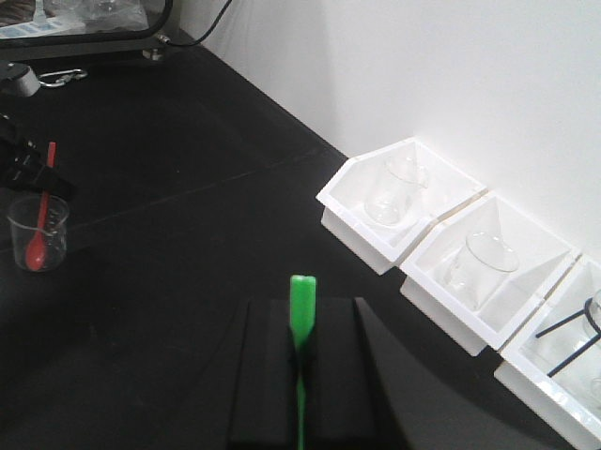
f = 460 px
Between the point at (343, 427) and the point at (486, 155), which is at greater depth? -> point at (486, 155)
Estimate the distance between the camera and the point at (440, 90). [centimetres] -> 76.6
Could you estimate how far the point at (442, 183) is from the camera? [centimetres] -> 79.1
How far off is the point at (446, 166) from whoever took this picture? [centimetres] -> 78.9
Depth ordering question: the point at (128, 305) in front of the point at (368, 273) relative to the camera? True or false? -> true
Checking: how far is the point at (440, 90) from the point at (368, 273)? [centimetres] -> 32.9
